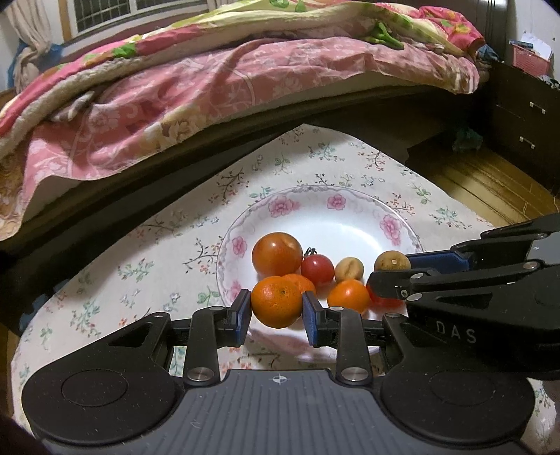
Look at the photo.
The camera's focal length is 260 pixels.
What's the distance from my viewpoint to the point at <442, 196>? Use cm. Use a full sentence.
The range from the camera to the point at <442, 196> is 30.3 cm.
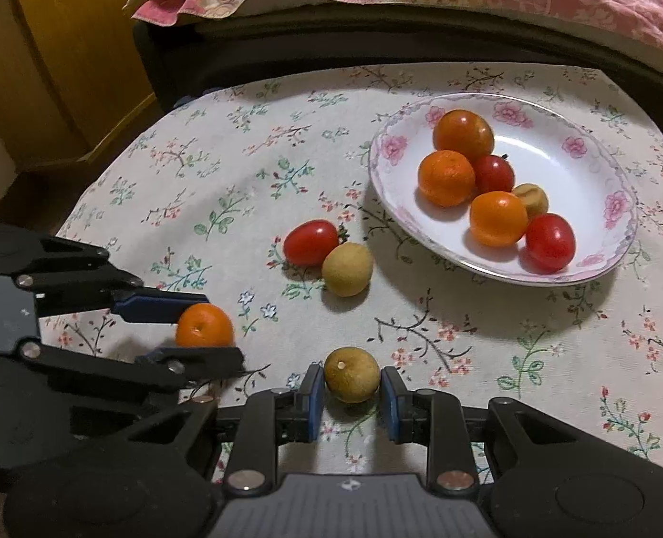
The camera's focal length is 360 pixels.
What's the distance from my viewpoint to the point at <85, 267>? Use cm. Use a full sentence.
The range from the camera to the point at <85, 267> is 13.9 cm.
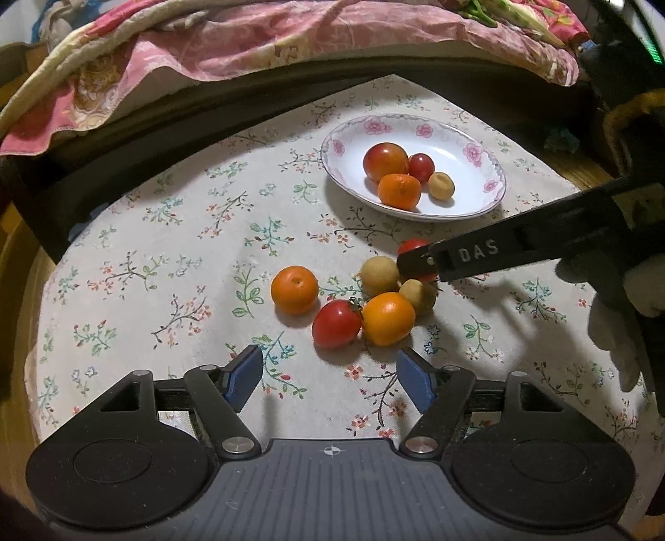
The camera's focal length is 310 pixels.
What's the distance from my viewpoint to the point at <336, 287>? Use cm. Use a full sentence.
The range from the camera to the point at <336, 287> is 22.9 cm.
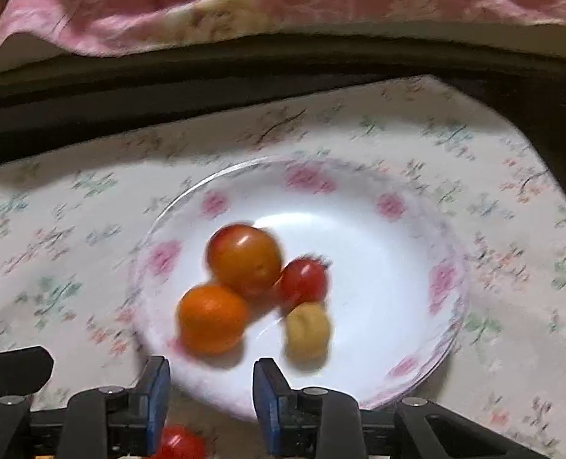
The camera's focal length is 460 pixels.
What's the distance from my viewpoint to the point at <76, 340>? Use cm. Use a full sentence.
The range from the camera to the point at <76, 340> is 24.9 cm.
